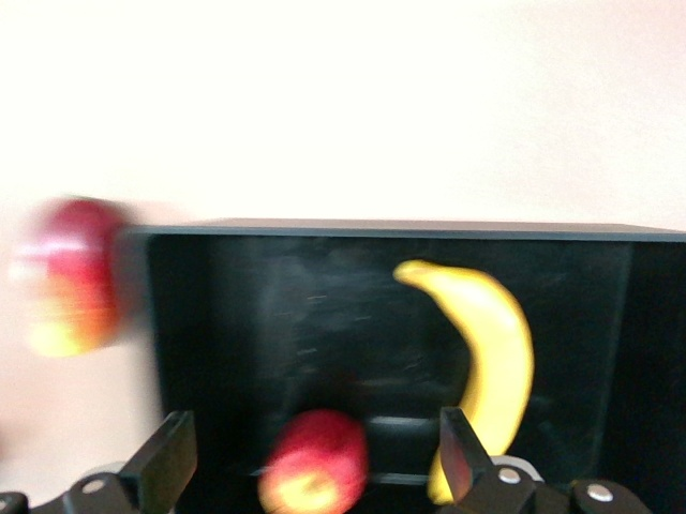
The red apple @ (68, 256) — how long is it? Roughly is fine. 0.11 m
